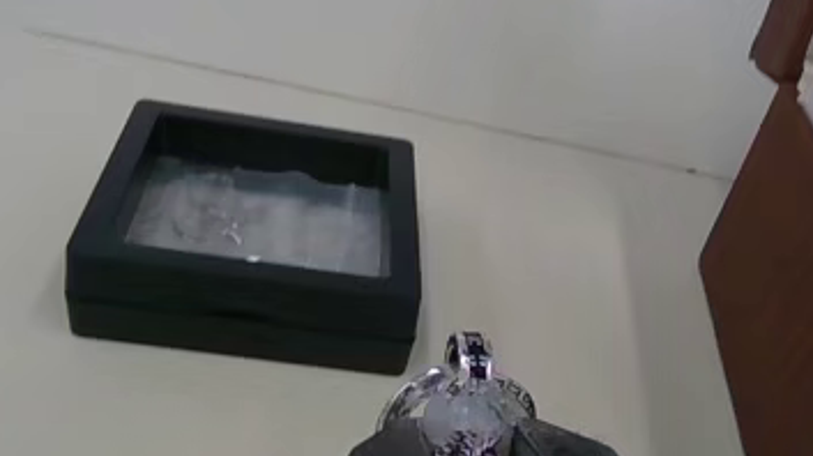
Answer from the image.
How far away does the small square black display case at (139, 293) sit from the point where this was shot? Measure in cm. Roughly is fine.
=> 17 centimetres
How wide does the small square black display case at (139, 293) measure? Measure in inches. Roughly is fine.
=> 3 inches
